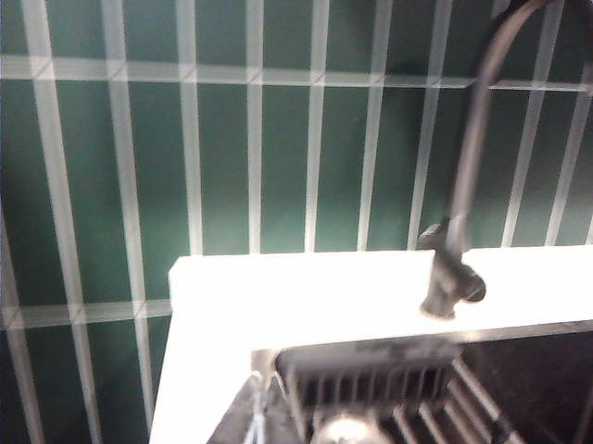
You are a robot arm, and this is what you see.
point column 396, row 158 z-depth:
57.1 centimetres
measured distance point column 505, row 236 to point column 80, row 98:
60.7 centimetres
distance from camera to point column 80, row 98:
47.7 centimetres
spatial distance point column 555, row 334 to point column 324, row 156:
36.8 centimetres
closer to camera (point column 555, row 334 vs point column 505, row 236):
point column 555, row 334
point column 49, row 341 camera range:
55.8 centimetres
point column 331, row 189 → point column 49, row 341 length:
42.5 centimetres
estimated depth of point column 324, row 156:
55.2 centimetres
